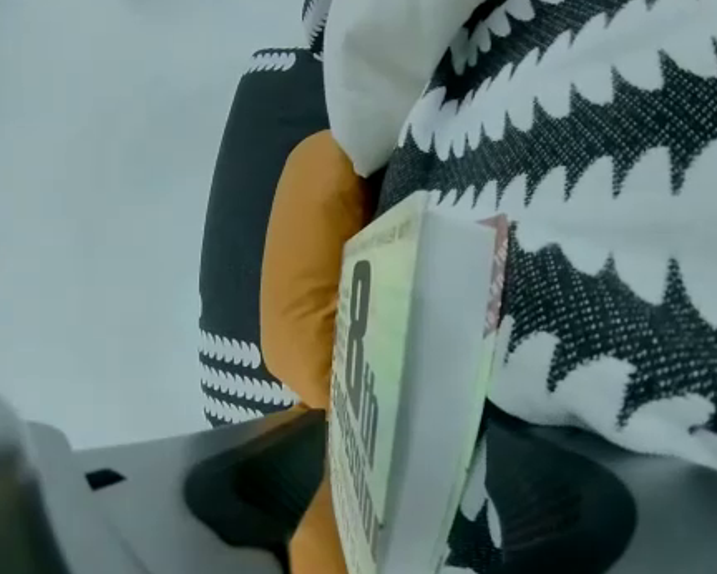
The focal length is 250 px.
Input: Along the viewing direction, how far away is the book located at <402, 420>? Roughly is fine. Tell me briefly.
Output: The camera is 73 millimeters from the book located at <402, 420>.
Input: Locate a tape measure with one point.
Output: I can't answer that: there isn't a tape measure in the photo.
